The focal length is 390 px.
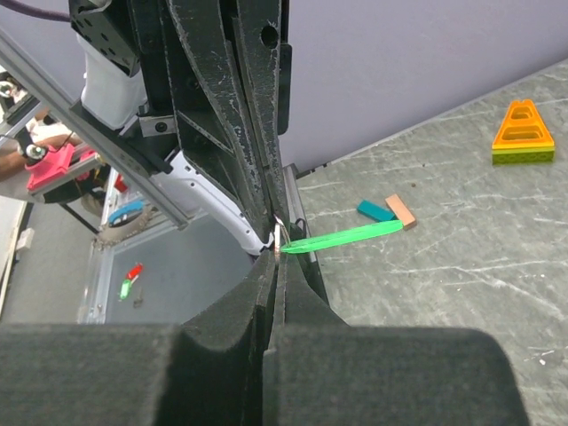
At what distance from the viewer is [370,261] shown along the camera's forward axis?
692 mm

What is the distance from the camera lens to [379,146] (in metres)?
0.848

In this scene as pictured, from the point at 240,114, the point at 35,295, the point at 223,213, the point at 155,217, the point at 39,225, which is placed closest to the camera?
the point at 240,114

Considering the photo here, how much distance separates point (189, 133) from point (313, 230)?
609 millimetres

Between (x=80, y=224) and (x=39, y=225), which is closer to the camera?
(x=80, y=224)

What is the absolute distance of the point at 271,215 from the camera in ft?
0.499

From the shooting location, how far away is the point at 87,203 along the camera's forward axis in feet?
5.558

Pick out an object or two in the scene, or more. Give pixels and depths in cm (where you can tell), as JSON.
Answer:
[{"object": "thin metal keyring", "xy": [277, 235]}, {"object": "orange wedge", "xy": [523, 133], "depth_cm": 68.1}]

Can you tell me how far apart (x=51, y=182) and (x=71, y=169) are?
8.3cm

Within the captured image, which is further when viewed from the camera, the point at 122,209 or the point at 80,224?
the point at 80,224

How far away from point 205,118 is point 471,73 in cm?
80.7

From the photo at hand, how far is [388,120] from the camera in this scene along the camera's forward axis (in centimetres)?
86.1

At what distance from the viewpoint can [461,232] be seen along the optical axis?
653 millimetres

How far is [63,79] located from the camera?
0.653 meters

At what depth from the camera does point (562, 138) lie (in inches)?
26.78

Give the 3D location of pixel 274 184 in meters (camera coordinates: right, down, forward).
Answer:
(-0.004, -0.011, 0.151)

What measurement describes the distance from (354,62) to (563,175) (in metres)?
0.424

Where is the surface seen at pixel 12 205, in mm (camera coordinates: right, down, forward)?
(-2020, -57, 2897)
